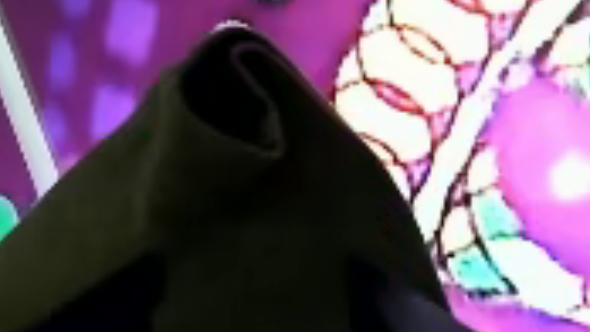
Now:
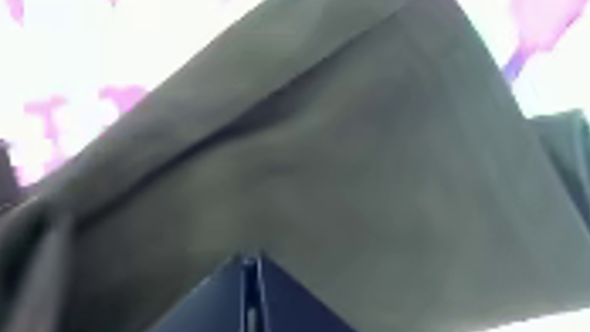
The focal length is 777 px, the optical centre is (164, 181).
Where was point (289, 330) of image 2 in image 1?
on the gripper
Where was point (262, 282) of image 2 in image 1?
on the gripper
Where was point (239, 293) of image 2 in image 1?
on the gripper
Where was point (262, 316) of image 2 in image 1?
on the gripper
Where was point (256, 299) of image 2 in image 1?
on the gripper
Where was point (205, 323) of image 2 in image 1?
on the gripper
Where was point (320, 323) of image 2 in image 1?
on the gripper
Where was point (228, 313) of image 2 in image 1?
on the gripper
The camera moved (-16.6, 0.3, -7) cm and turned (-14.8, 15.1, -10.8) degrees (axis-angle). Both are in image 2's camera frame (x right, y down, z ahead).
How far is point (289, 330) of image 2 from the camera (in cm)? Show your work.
Same point in image 1: it moves with the camera, so can't triangulate
Depth by eye ≈ 12.6 cm
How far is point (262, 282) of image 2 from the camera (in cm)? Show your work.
Same point in image 1: it moves with the camera, so can't triangulate
Depth by eye ≈ 14.7 cm
